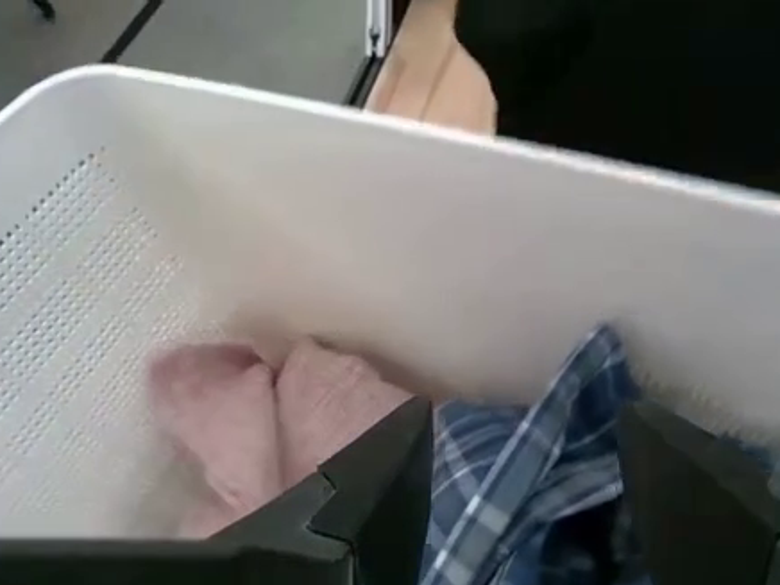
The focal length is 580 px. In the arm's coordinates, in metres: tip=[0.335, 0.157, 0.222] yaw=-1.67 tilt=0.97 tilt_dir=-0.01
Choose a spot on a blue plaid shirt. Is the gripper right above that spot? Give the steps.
Blue plaid shirt: pixel (553, 446)
Spot straight below the gripper: (537, 534)
Offset right in the image ~ 0.007 m
Offset up in the image ~ 0.023 m
Image right, in the arm's axes = (cos(yaw), sin(yaw)) = (cos(-1.67), sin(-1.67)) = (-0.099, -0.995)
Image up, in the arm's axes = (-sin(yaw), cos(yaw)) = (0.995, -0.099)
Move = offset right * image right + offset up * image up = 0.007 * (-0.099, -0.995) + 0.023 * (0.995, -0.099) = (0.022, -0.009) m
Target = tip + move = (0.335, 0.157) + (0.022, -0.009) = (0.357, 0.148) m
Distance to move = sqrt(0.022**2 + (-0.009)**2) = 0.024 m
Lined up (within 0.02 m)? 0.024 >= 0.02, so no
